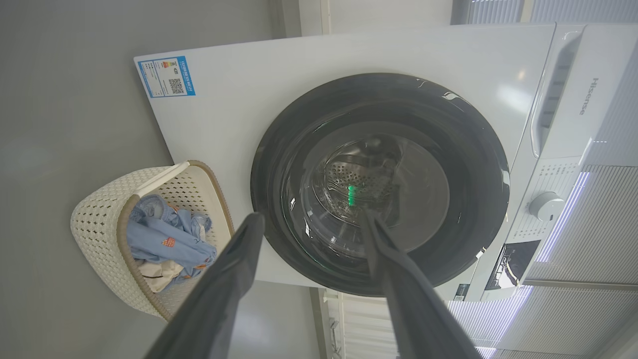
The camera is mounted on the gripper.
1. What's the straight distance from the basket at column 182, row 182 over to the blue label sticker at column 165, row 71? Give it in inches. Round it. Answer in JSON.
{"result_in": 8}
2. Which has more distance from the camera: the basket or the blue label sticker? Answer in JSON.
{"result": "basket"}
3. For the blue label sticker, is its width over 6 inches? Answer in JSON.
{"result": false}
4. Depth reading at the blue printed garment? Give it in inches. Round it. Answer in JSON.
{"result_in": 17}
